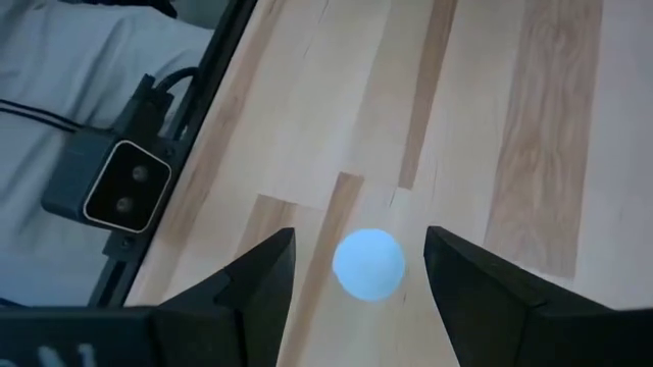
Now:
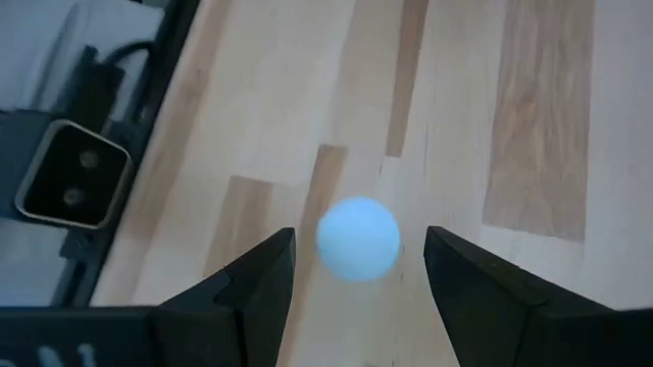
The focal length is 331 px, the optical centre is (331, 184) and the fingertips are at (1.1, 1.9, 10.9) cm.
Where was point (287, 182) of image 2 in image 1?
[307, 204]
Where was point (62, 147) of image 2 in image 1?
[120, 162]
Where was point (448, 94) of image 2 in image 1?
[458, 133]
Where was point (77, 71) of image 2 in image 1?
[135, 97]
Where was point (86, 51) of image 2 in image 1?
[145, 79]
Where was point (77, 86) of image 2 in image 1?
[134, 109]
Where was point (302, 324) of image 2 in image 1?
[311, 336]
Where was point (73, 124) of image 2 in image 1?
[131, 143]
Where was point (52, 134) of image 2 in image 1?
[114, 151]
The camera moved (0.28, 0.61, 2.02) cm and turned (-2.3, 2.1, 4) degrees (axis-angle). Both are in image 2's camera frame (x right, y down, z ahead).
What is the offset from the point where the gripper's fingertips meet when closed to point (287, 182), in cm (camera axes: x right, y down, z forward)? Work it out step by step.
In image 1: (307, 204)
Lens distortion: small
With the camera's turn undone = (307, 204) rotated by (2.3, -2.1, -4) degrees = (296, 193)
Parallax in y = 193 − 182 = 11 px
Pixels from centre = 193 − 184 = 9 px
Depth = (focal length × move down − pixels from centre × move ahead) / parallax = (331 × 0.61 − 9 × 2.02) / 11 = (201.91 − 18.18) / 11 = 183.73 / 11 = 16.7 cm
Right of the camera = (x − centre x) × depth / focal length = (287 − 331) × 16.7 / 331 = -2.2 cm
Down from the camera = (y − centre y) × depth / focal length = (182 − 184) × 16.7 / 331 = -0.1 cm
Offset = (right, down, depth) − fingertips = (-2.2, -0.1, 16.7) − (1.1, 1.9, 10.9) = (-3.3, -2.0, 5.8) cm
Between the fingers? no
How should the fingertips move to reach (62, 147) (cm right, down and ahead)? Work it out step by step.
In image 1: (120, 162)
Lens distortion: small
With the camera's turn undone = (120, 162) rotated by (2.3, -2.1, -4) degrees = (100, 164)
Parallax in x = 100 − 62 = 38 px
Pixels from centre = 100 − 331 = -231 px
Depth = (focal length × move right − pixels from centre × move ahead) / parallax = (331 × 0.28 − (-231) × 2.02) / 38 = (92.68 − (-466.62)) / 38 = 559.3 / 38 = 14.7 cm
Right of the camera ≈ -12.1 cm
Down from the camera ≈ -1.7 cm
Offset = (right, down, depth) − fingertips = (-12.1, -1.7, 14.7) − (1.1, 1.9, 10.9) = (-13.2, -3.6, 3.8) cm
Between the fingers? no
